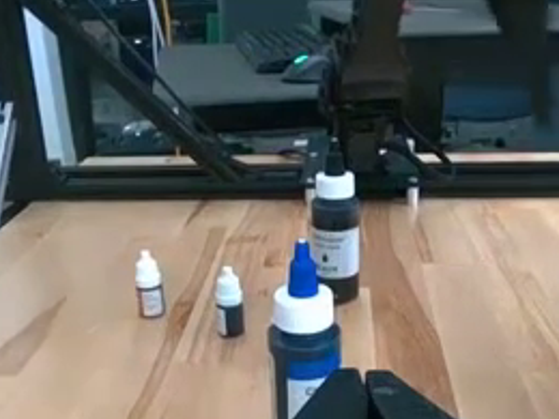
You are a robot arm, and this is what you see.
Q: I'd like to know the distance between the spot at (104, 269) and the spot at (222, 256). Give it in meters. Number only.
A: 0.102
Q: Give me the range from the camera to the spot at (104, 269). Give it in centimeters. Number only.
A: 60.0
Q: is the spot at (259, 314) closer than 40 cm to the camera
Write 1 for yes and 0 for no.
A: 0
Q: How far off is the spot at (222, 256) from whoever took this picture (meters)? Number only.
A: 0.616
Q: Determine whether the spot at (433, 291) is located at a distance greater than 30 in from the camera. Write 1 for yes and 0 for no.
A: 0
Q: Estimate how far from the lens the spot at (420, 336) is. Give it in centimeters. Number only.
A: 46.8
